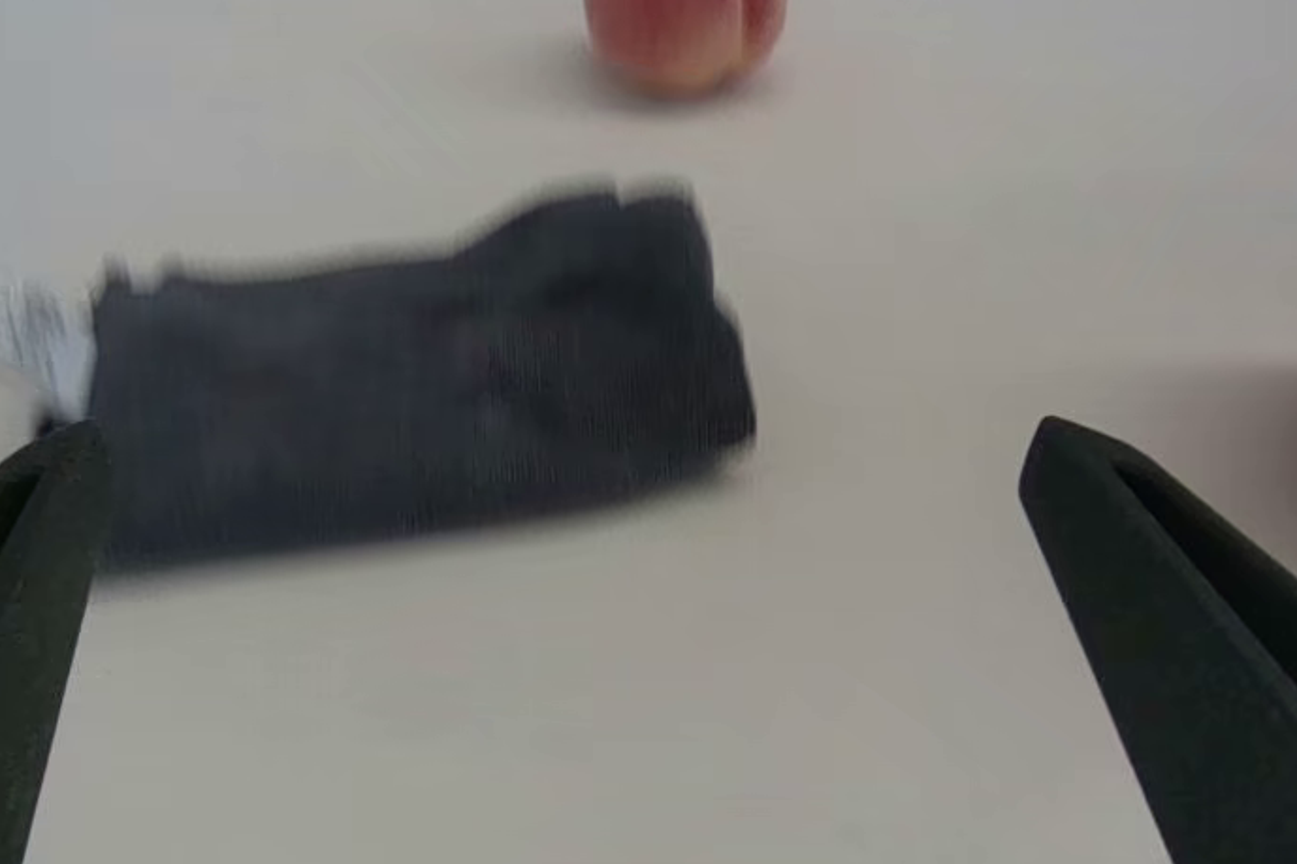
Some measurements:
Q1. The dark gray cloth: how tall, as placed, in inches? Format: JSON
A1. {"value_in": 1.9}

